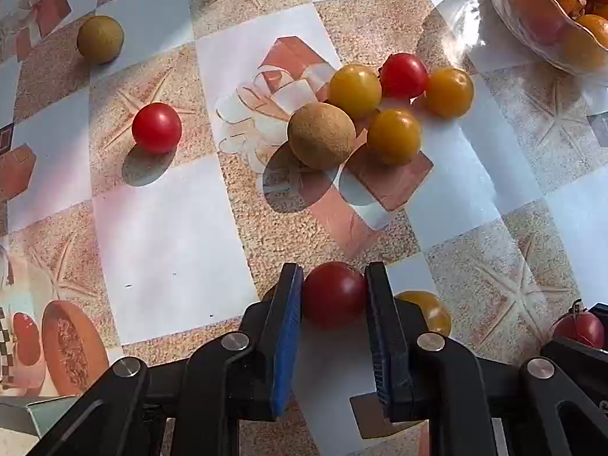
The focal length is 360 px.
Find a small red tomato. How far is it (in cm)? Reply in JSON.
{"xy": [157, 126], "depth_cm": 13.1}
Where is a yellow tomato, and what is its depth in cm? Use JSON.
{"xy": [354, 88], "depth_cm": 13.5}
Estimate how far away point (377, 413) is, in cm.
11.4
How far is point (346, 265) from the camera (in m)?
0.121
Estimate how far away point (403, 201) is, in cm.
14.0
